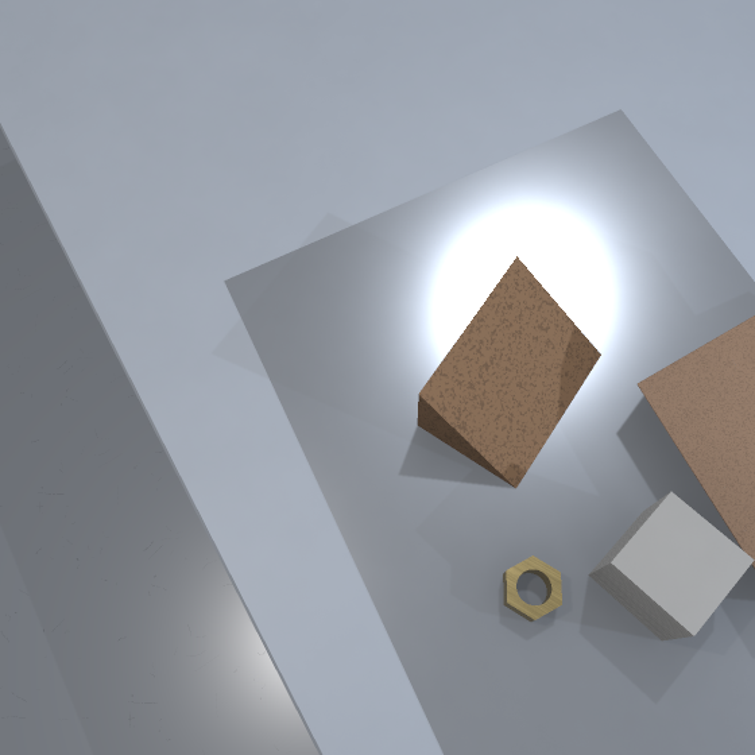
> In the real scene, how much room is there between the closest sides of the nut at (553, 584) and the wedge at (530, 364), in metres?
roughly 0.045 meters
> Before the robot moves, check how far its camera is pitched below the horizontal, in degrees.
roughly 68°
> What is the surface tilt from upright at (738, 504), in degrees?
roughly 62°
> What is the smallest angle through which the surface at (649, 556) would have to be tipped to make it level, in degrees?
roughly 0°
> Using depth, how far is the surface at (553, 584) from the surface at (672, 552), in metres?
roughly 0.071 meters
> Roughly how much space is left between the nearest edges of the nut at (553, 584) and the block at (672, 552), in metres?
roughly 0.020 meters
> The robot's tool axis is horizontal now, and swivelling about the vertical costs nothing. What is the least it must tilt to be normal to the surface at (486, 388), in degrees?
roughly 52°
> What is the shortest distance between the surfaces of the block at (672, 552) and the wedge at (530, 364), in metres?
roughly 0.067 meters
